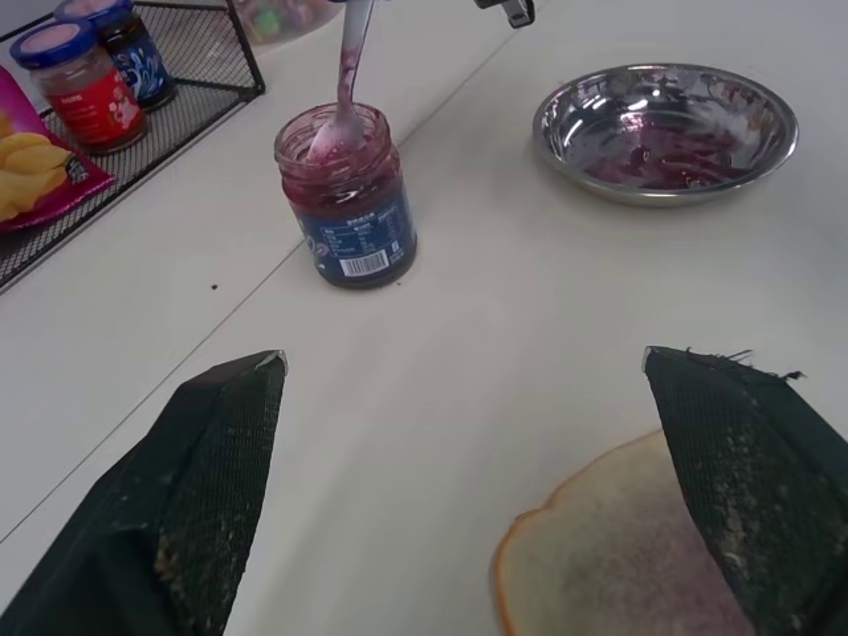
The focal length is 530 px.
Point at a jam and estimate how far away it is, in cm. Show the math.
Location: (349, 202)
Edges: (325, 106), (367, 288)
Size in pixels = √((367 - 325)² + (288 - 106)²) = 187 px
Real size ≈ 8.9 cm
Depth = focal length · real size / size in pixels = 530 · 8.9 / 187 = 25.2 cm
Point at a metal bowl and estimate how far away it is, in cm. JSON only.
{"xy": [657, 135], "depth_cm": 31.6}
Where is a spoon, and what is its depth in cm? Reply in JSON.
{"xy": [339, 135], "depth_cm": 23.0}
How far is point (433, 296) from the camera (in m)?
0.267
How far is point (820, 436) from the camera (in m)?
0.062
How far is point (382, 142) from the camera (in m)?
0.233
